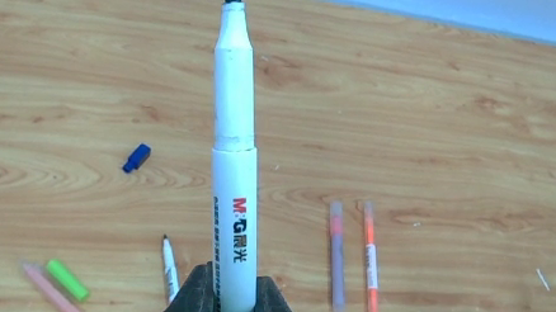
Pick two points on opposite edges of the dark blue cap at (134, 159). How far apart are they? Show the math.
Actual size ≈ 3.3 cm
Endpoints: (124, 171), (147, 147)
Apparent size = √((147 − 124)² + (171 − 147)²) = 33 px
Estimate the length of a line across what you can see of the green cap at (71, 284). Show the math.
Actual size ≈ 4.4 cm
Endpoints: (48, 261), (85, 298)
Apparent size = √((85 − 48)² + (298 − 261)²) = 52 px
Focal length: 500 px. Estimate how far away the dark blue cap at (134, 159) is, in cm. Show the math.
Depth = focal length × actual size / apparent size = 500 × 3.3 / 33 = 50.0 cm
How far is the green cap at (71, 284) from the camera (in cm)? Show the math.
Depth = focal length × actual size / apparent size = 500 × 4.4 / 52 = 42.3 cm
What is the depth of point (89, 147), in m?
0.49
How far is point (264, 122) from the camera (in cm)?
56.0
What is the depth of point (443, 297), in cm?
50.4
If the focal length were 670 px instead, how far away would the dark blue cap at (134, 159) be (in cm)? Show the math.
Depth = focal length × actual size / apparent size = 670 × 3.3 / 33 = 67.0 cm
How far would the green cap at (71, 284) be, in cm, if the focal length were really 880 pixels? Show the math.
Depth = focal length × actual size / apparent size = 880 × 4.4 / 52 = 74.5 cm
